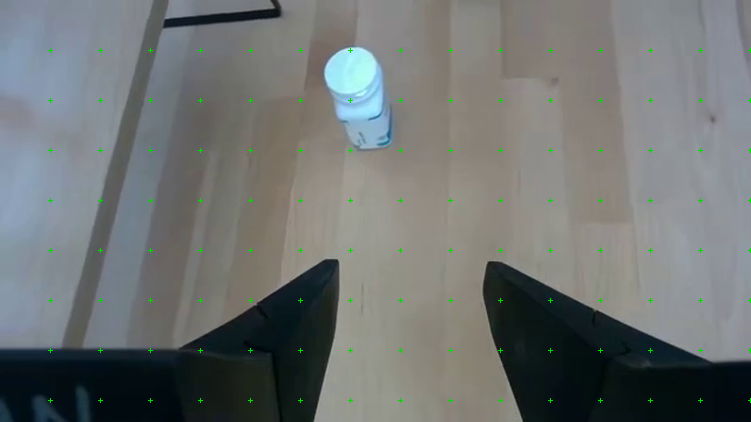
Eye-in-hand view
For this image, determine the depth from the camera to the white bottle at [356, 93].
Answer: 10 inches.
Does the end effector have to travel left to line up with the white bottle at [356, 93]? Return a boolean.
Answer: True
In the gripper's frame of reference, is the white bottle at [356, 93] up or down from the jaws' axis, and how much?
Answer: Up: 2 inches.
